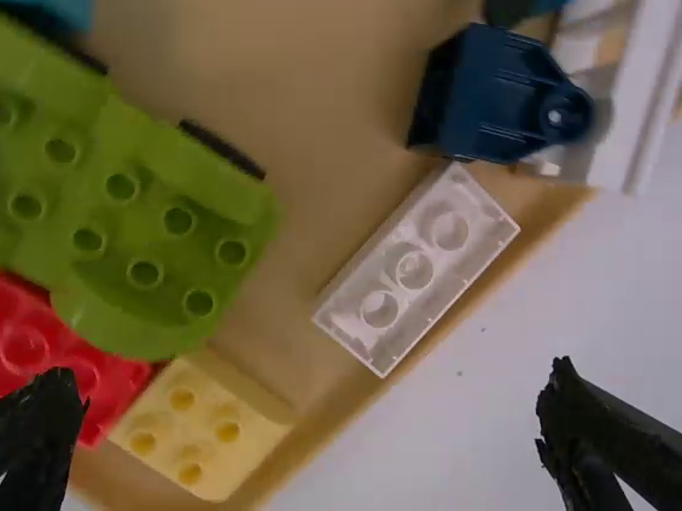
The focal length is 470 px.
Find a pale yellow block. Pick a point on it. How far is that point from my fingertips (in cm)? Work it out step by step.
Where the fingertips would meet: at (308, 397), depth ≈ 9.5 cm
Pale yellow block: at (205, 423), depth ≈ 13.9 cm
Ahead = object depth - fingertip depth = 13.9 - 9.5 = 4.4 cm
Right of the fingertips ≈ -3.0 cm
Down from the fingertips ≈ 2.4 cm
Distance = √(ahead² + right² + down²) = √(4.4² + (-3.0)² + 2.4²) = 5.8 cm
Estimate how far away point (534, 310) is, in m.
0.171
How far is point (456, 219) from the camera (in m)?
0.149
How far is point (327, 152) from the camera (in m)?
0.149
